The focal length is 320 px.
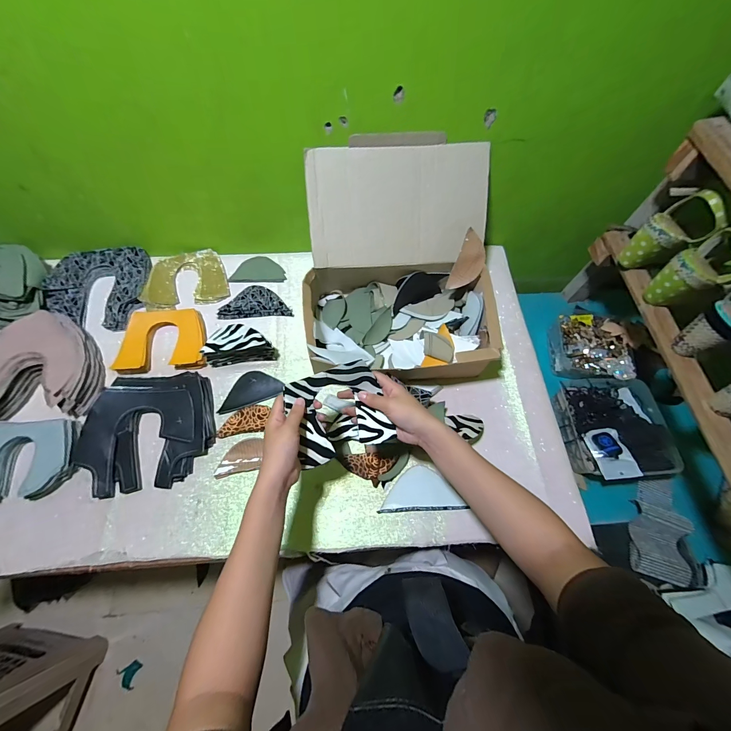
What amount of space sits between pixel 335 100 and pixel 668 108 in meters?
0.522

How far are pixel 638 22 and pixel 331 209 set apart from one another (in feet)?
1.578

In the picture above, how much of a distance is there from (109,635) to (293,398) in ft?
3.927

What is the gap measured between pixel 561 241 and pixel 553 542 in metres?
0.658

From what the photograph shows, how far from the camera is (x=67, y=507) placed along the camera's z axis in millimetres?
507

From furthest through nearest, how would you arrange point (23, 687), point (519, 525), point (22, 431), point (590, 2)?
point (23, 687), point (22, 431), point (590, 2), point (519, 525)

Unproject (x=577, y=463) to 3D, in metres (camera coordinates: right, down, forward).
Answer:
(0.421, 0.194, 0.640)

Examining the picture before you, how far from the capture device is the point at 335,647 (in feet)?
0.884

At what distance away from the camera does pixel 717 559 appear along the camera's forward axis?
1.978 feet

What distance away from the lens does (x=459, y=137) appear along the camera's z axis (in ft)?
1.743

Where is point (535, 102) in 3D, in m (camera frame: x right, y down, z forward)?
(0.270, -0.416, 0.510)

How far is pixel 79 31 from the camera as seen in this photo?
1.282 feet

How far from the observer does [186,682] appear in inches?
11.05

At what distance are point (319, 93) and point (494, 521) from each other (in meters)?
0.624

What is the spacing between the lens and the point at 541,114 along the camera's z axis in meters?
0.527

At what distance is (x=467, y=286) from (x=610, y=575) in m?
0.506

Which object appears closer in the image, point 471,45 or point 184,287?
point 471,45

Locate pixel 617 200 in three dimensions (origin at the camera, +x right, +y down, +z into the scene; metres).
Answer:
(0.496, -0.324, 0.633)

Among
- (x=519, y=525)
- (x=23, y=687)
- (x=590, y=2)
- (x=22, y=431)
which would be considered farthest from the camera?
(x=23, y=687)

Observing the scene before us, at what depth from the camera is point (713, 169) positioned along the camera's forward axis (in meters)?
0.455

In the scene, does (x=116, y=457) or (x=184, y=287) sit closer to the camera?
(x=116, y=457)

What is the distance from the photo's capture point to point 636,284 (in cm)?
58.0
